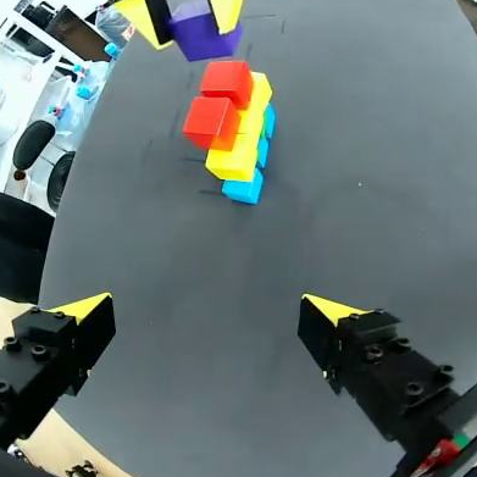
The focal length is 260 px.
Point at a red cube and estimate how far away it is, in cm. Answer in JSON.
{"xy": [210, 126], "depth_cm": 17.1}
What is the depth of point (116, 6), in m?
0.100
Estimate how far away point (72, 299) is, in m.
0.356
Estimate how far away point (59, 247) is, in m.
0.397
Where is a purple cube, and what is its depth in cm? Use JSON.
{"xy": [194, 27], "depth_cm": 11.3}
